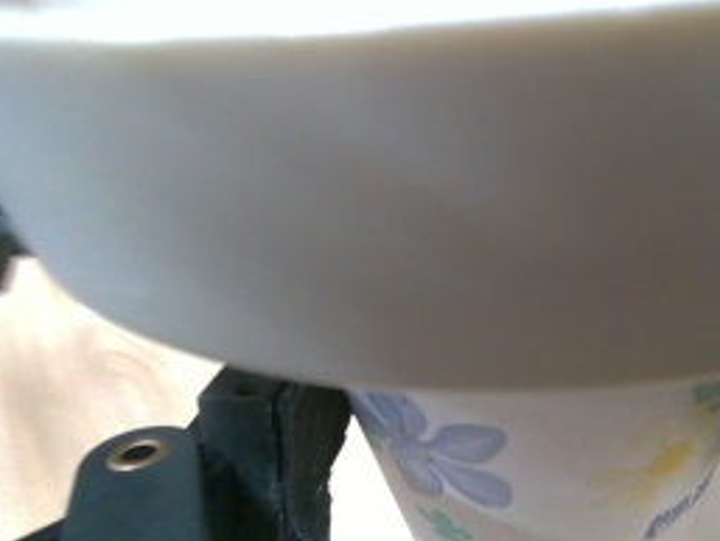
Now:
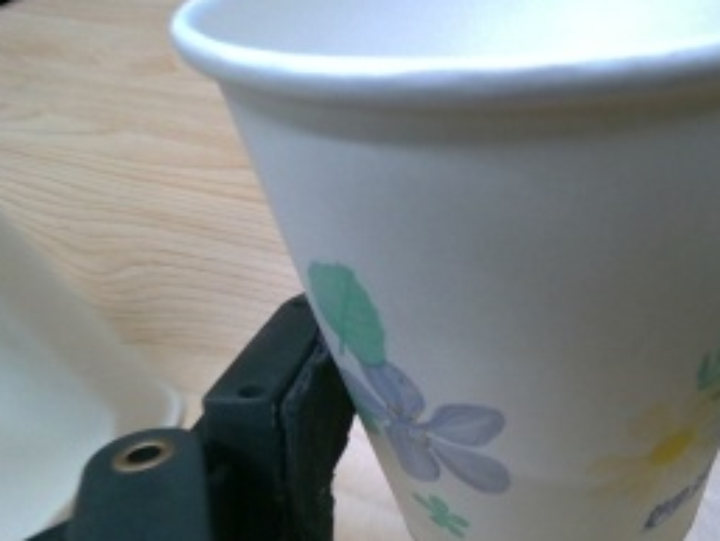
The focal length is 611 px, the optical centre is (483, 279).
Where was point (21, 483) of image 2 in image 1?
out of view
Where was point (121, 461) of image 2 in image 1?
on the gripper
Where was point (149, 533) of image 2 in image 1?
on the gripper
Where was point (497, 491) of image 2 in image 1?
moved
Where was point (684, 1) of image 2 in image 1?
out of view
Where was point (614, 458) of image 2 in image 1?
moved
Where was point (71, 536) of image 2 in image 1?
on the gripper
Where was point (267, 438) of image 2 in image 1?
on the gripper
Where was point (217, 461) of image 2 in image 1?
on the gripper
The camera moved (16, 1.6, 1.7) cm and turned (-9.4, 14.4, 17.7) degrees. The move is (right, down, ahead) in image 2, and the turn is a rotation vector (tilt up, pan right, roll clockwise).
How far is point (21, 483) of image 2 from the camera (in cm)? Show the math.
Match in image 1: out of view, so can't triangulate
Estimated depth ≈ 16.1 cm
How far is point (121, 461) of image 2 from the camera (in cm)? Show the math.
Match in image 1: it moves with the camera, so can't triangulate
Estimated depth ≈ 6.3 cm
